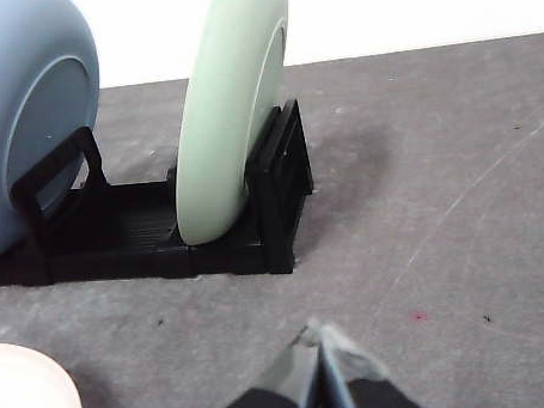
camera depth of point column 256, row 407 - 8.7 cm
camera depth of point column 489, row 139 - 46.5 cm
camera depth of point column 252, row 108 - 30.9 cm
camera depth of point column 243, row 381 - 28.7 cm
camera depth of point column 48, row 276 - 40.5 cm
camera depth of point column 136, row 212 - 47.2 cm
